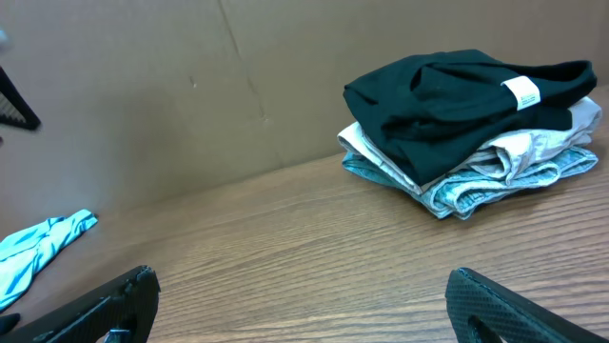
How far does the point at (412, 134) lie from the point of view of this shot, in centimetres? About 34.0 cm
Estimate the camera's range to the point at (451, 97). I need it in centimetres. About 34.1 cm
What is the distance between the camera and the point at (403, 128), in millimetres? About 345 mm
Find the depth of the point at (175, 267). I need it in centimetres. About 45.9 cm
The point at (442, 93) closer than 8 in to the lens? No
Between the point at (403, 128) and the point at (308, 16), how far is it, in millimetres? About 284 mm
